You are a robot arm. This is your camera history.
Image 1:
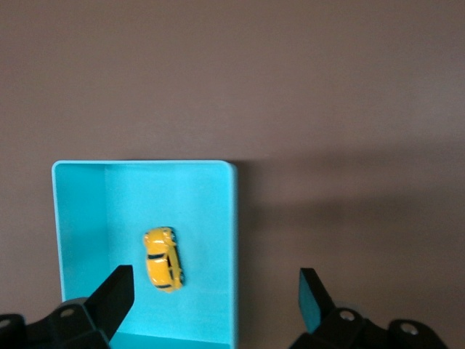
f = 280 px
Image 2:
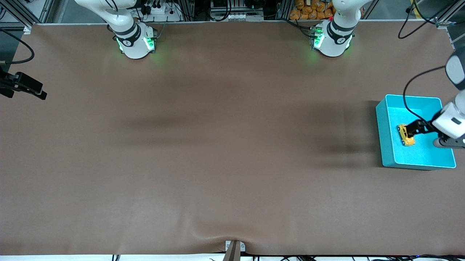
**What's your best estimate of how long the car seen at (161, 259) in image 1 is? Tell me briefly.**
Around 104 mm long.

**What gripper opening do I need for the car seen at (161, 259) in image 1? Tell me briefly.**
Maybe 49 mm.

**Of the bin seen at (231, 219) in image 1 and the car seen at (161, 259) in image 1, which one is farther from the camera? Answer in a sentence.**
I think the car.

